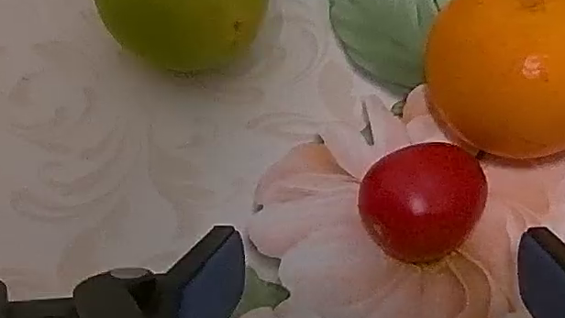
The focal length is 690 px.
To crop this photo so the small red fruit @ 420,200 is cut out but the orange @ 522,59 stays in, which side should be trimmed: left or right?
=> Left.
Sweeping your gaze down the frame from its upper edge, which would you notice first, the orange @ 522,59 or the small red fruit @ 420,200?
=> The orange.
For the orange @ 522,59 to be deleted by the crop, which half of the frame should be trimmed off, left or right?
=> Right.
